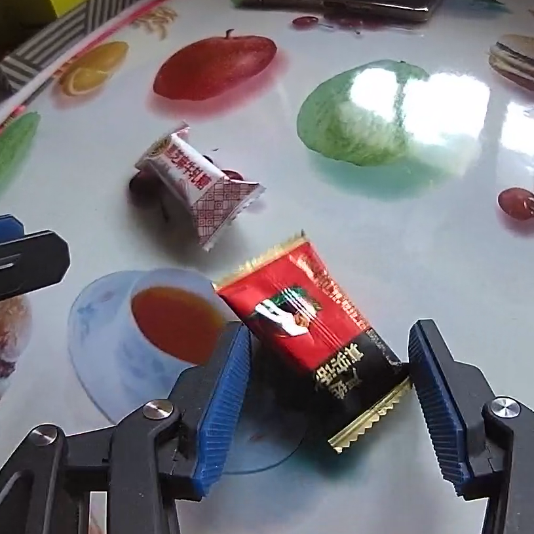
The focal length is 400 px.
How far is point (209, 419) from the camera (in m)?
0.076
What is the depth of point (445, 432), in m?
0.079
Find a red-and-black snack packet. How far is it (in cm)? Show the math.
Location: (286, 296)
Edges: (287, 360), (357, 309)
Size in pixels = √((357 - 287)² + (360 - 309)²) = 87 px
Physical size ≈ 2.6 cm
Depth = focal length · physical size / size in pixels = 400 · 2.6 / 87 = 12.0 cm
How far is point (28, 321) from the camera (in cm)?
14.2
